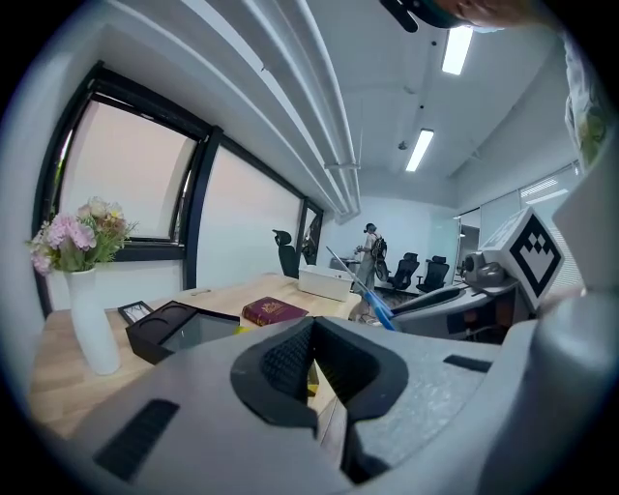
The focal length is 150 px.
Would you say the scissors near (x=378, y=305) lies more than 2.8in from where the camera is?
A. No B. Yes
B
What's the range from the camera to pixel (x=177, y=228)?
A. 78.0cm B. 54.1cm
A
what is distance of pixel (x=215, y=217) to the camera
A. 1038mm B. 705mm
A
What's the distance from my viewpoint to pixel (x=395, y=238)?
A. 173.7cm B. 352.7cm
B
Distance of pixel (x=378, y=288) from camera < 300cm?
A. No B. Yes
A
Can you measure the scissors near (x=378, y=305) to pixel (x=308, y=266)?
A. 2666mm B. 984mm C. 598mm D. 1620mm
B
